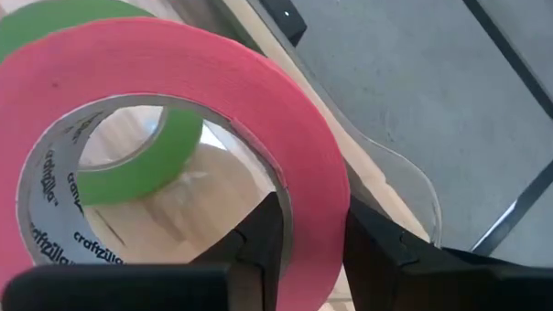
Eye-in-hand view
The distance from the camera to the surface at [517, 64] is 134.2 cm.
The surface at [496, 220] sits 120.2 cm from the camera.
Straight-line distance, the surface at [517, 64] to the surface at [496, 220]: 73.8 cm.
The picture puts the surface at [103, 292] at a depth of 3.6 cm.
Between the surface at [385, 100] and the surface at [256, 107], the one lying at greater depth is the surface at [385, 100].
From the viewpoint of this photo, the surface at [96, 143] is 19.0 cm away.
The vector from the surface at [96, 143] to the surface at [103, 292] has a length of 18.1 cm.
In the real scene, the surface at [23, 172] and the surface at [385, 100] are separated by 123.3 cm, point to point.
